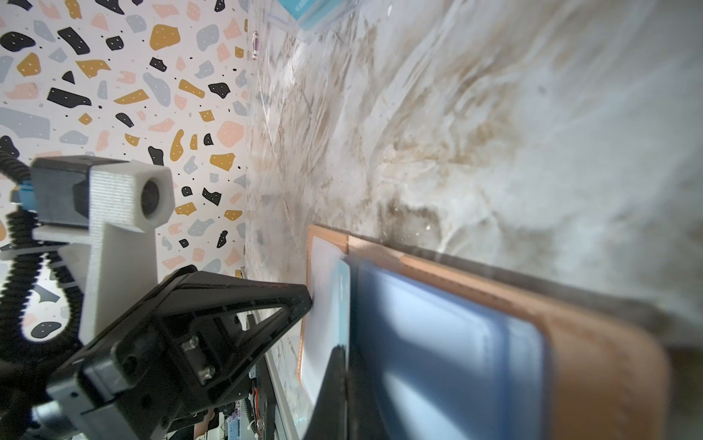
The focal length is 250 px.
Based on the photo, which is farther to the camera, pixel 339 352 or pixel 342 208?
pixel 342 208

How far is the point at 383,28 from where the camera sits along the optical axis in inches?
4.06

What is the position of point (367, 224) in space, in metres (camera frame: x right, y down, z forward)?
(0.009, 0.003, 0.114)

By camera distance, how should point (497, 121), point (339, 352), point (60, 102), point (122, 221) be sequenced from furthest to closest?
1. point (60, 102)
2. point (122, 221)
3. point (339, 352)
4. point (497, 121)

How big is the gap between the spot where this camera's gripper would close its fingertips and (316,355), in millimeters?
61

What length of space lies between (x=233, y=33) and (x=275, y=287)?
25.31 inches

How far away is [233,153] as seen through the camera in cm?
60.1

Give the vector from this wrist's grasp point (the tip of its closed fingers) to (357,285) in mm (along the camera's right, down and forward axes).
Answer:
(5, -22, 16)

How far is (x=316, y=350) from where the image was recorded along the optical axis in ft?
0.483

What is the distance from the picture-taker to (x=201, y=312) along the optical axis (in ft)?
0.457

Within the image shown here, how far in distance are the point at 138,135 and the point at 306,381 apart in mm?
608

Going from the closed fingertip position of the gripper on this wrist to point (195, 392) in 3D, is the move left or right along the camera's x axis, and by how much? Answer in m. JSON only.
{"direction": "left", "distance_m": 0.086}

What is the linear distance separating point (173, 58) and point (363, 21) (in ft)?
1.997

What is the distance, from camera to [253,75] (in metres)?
0.435

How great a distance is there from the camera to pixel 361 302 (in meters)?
0.107

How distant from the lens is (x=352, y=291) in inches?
4.47

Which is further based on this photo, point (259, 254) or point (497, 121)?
point (259, 254)

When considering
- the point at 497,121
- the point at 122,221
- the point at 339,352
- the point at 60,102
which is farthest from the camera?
the point at 60,102

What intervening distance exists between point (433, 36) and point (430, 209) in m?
0.052

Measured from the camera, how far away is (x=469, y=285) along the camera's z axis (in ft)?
0.216

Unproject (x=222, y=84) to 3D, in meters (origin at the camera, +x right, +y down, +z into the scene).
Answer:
(-0.292, -0.289, 0.571)

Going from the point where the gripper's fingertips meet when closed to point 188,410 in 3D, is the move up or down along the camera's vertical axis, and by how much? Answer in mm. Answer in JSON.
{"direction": "down", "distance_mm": 54}

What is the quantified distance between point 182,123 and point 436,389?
2.190ft

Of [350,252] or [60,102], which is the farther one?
[60,102]

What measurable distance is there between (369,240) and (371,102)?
0.190ft

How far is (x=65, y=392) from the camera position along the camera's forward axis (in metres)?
0.102

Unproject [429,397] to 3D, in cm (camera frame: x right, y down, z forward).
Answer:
(2.4, 4.9, 7.2)
